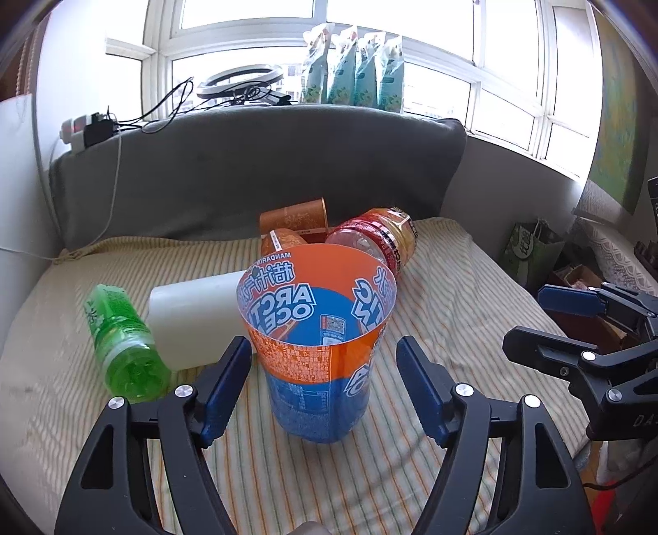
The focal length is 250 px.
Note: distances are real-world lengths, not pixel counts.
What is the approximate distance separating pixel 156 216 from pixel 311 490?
439mm

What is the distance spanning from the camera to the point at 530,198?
19.92 inches

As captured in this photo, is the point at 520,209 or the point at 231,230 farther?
the point at 520,209

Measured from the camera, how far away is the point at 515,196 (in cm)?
49.3

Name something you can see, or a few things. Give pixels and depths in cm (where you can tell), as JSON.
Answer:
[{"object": "white cup", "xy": [193, 317], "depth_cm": 16.2}, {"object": "green bottle", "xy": [123, 333], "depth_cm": 14.2}, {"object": "striped cloth", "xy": [452, 296], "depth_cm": 27.5}, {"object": "orange-and-blue Arctic Ocean cup", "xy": [318, 345]}]

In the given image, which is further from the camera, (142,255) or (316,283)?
(142,255)

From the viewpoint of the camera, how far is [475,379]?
0.19 metres

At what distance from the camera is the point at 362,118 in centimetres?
35.1

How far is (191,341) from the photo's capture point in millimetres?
161

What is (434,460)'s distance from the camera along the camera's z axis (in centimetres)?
13.5

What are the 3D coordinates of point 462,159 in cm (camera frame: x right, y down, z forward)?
(27.5, -22.9, 41.4)

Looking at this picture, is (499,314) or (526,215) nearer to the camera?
(499,314)

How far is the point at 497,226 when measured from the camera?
54.4cm

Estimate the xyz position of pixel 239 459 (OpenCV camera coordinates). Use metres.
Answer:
(-0.059, 0.130, 0.135)

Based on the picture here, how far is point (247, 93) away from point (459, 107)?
1.26m

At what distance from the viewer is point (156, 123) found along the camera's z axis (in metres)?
0.28

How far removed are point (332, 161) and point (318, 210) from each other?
0.446 ft

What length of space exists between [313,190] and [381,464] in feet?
1.27
